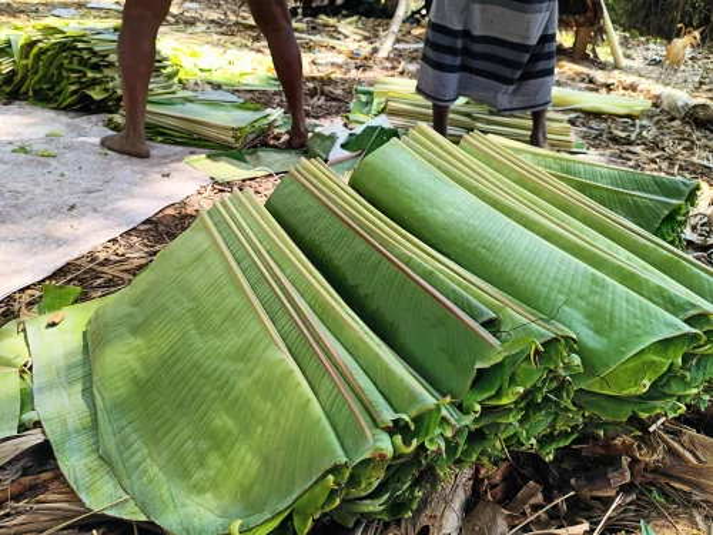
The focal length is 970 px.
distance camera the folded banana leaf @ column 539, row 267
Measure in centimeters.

Looks like 169.4 centimeters.

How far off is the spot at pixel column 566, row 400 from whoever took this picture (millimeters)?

The depth is 1607 millimeters.

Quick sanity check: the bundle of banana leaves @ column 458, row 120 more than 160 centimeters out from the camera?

yes

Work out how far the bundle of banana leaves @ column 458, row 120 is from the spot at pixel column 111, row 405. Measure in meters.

They're about 1.781 meters apart.

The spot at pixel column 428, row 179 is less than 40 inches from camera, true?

no

